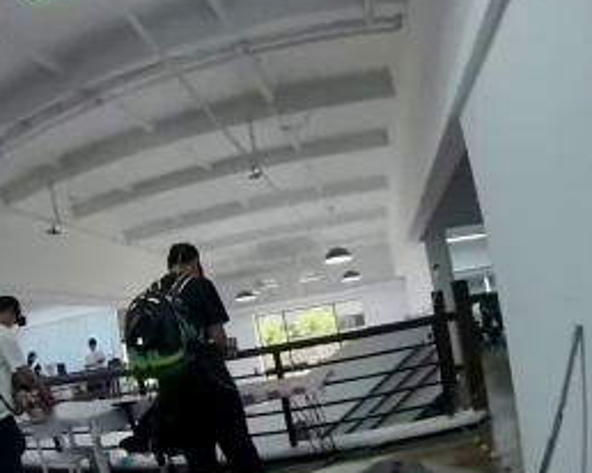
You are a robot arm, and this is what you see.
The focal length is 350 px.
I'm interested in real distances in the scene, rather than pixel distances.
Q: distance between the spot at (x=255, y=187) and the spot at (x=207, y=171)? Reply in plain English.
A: The segment joining the spot at (x=255, y=187) and the spot at (x=207, y=171) has a length of 0.68 meters.
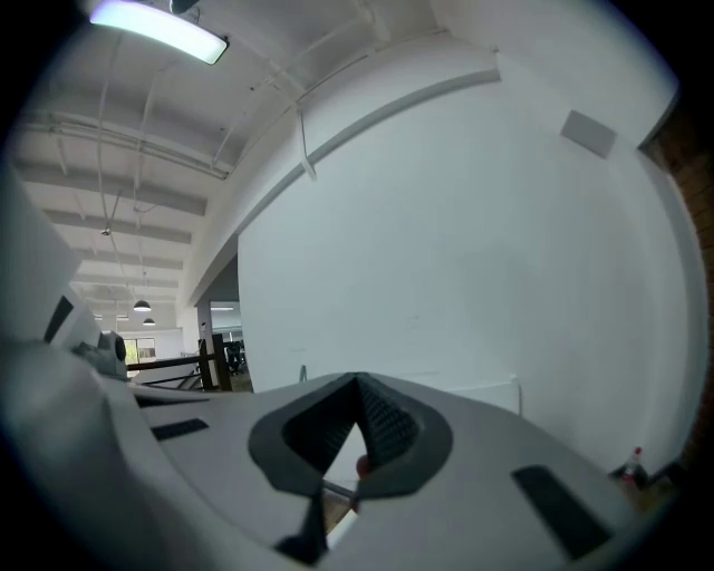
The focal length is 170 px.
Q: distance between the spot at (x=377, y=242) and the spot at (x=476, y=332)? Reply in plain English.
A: The segment joining the spot at (x=377, y=242) and the spot at (x=476, y=332) has a length of 0.47 meters.
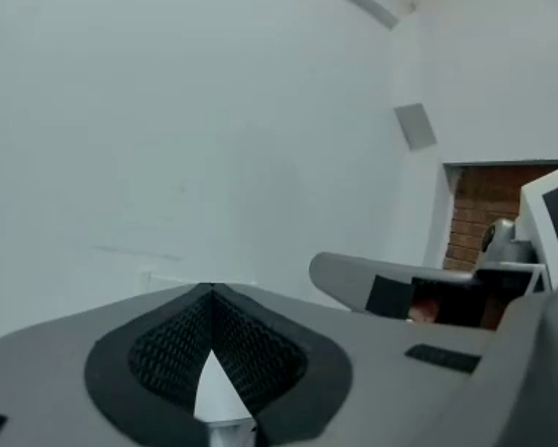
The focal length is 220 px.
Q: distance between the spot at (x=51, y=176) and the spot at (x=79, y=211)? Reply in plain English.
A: The segment joining the spot at (x=51, y=176) and the spot at (x=79, y=211) has a length of 0.13 meters.
